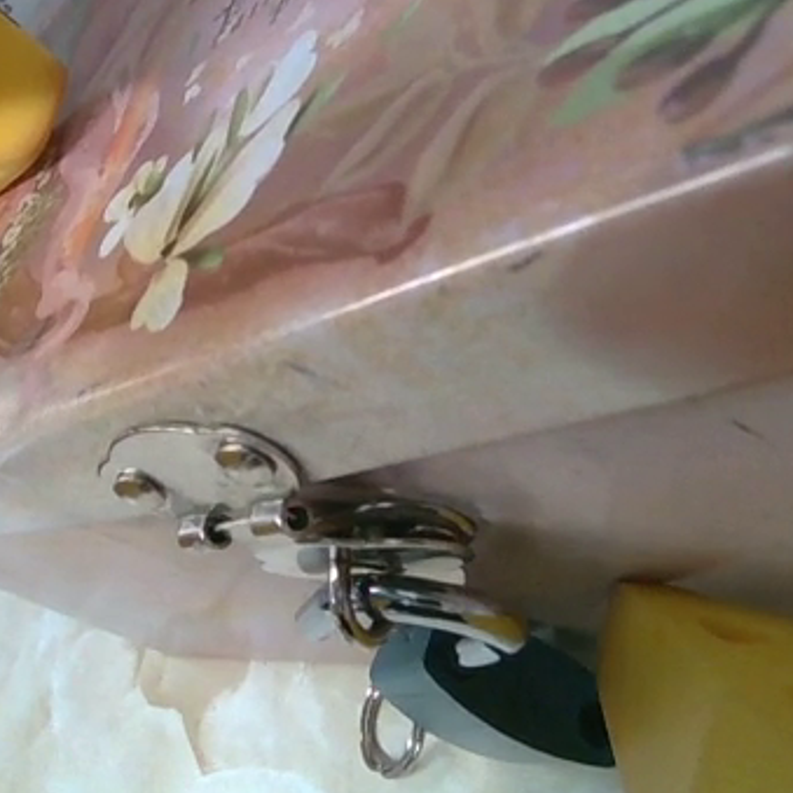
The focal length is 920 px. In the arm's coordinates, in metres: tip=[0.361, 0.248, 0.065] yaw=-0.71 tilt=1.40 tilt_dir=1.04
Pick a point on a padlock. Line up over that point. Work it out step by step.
Padlock: at (501, 695)
Where the gripper would land: (404, 689)
Error right in the picture ≈ 0.007 m
Error up in the picture ≈ -0.001 m
Picture right, in the arm's axes = (cos(yaw), sin(yaw)) = (cos(-0.71), sin(-0.71)) = (0.758, -0.652)
Picture up, in the arm's axes = (-sin(yaw), cos(yaw)) = (0.652, 0.758)
Move = error right * picture right + error up * picture up = 0.007 * (0.758, -0.652) + (-0.001) * (0.652, 0.758) = (0.005, -0.005) m
New position = tip + move = (0.361, 0.248) + (0.005, -0.005) = (0.366, 0.243) m
Length of the move = sqrt(0.005^2 + (-0.005)^2) = 0.007 m
Lined up before moving (within 0.02 m)? 0.007 < 0.02, so yes
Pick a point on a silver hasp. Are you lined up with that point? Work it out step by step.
Silver hasp: at (209, 469)
Where the gripper would land: (404, 689)
Error right in the picture ≈ 0.011 m (measured in the arm's xy plane; from this camera angle, the point appears left of the landing spot)
Error up in the picture ≈ 0.003 m
Picture right, in the arm's axes = (cos(yaw), sin(yaw)) = (cos(-0.71), sin(-0.71)) = (0.758, -0.652)
Picture up, in the arm's axes = (-sin(yaw), cos(yaw)) = (0.652, 0.758)
Move = error right * picture right + error up * picture up = 0.011 * (0.758, -0.652) + 0.003 * (0.652, 0.758) = (0.010, -0.005) m
New position = tip + move = (0.361, 0.248) + (0.010, -0.005) = (0.371, 0.243) m
Length of the move = sqrt(0.010^2 + (-0.005)^2) = 0.011 m
Lined up (within 0.02 m)? 0.011 < 0.02, so yes
